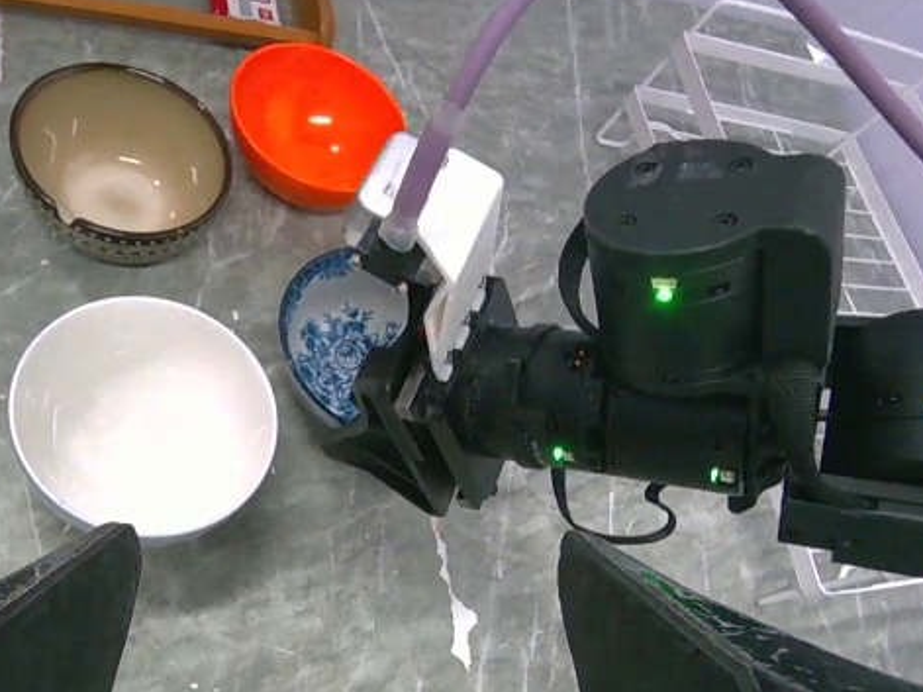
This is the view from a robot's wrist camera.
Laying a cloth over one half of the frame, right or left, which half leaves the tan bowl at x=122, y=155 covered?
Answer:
Left
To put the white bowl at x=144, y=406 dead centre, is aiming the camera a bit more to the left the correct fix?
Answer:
Yes
